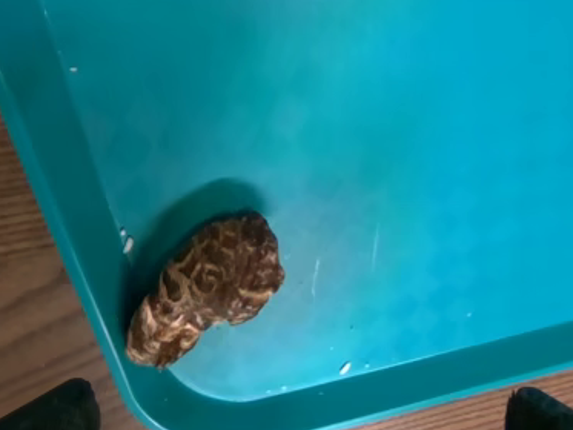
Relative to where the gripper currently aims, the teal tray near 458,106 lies 2 inches right and 1 inch up.
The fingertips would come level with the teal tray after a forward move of 4 inches.
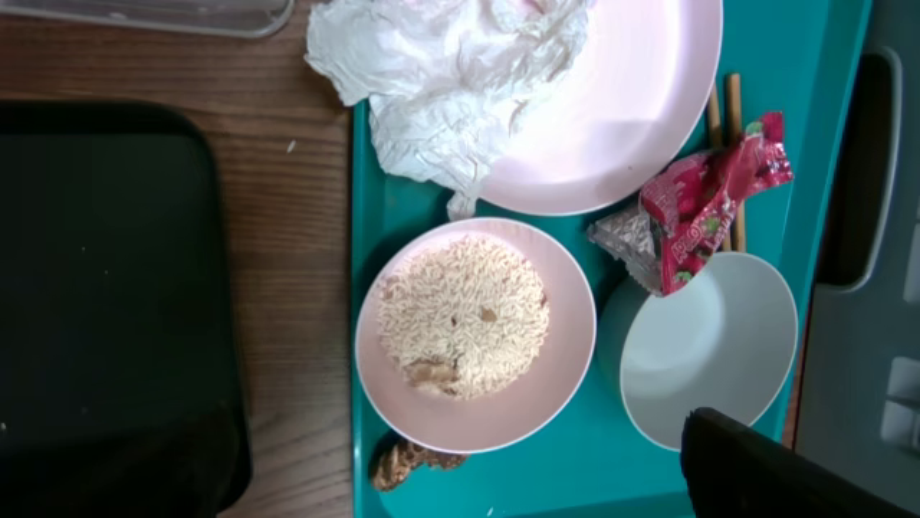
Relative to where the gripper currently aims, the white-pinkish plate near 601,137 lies 3 inches right and 1 inch up.
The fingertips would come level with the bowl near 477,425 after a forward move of 5 inches.
